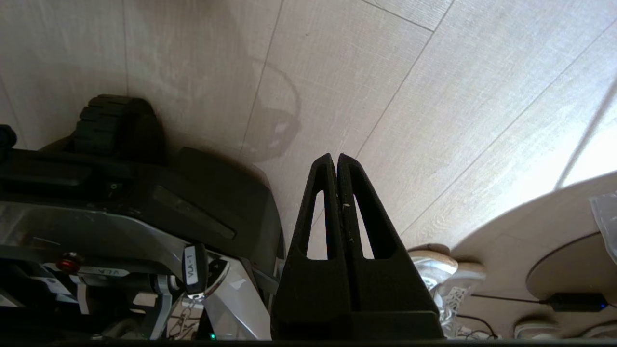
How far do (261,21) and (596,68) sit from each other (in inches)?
18.12

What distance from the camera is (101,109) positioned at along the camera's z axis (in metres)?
0.429

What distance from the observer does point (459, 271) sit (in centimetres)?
73.7

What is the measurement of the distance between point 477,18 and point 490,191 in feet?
1.109

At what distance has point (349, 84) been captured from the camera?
1.550 feet

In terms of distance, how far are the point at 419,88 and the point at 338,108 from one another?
12.4 centimetres

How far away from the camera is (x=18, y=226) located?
13.80 inches

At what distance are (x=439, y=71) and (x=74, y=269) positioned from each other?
558 mm

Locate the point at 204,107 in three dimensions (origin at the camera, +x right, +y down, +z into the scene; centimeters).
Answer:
(-17.4, -11.1, 51.5)

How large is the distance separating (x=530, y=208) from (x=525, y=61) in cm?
33.3

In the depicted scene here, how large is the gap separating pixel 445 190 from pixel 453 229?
0.425 ft

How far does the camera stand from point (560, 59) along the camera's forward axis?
0.425m

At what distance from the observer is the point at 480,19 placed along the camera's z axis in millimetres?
398

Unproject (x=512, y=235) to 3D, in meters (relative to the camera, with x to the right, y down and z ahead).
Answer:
(0.446, 0.135, 0.693)

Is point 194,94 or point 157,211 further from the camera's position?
point 194,94

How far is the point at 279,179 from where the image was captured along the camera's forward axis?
620 mm

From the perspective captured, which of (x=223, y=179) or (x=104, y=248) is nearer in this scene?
(x=104, y=248)

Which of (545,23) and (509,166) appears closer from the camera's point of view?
(545,23)

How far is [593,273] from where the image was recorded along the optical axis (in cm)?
77.2

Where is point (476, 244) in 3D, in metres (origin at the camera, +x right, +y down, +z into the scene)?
(0.382, 0.160, 0.724)

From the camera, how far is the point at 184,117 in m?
0.531
